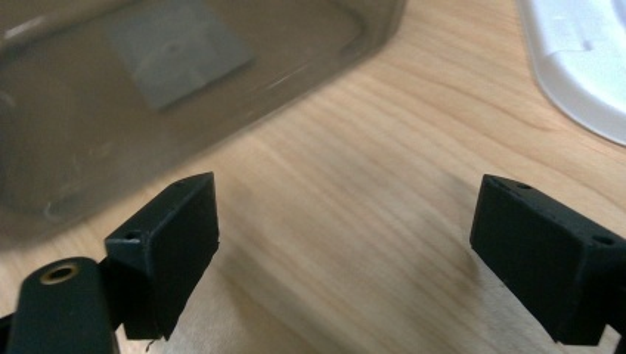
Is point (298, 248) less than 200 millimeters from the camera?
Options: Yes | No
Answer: Yes
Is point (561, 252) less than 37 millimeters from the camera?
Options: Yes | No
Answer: No
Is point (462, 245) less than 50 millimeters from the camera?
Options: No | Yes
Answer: No
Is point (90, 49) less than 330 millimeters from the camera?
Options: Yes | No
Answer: Yes
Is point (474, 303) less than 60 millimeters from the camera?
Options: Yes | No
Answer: No
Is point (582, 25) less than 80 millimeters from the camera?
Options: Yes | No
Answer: No
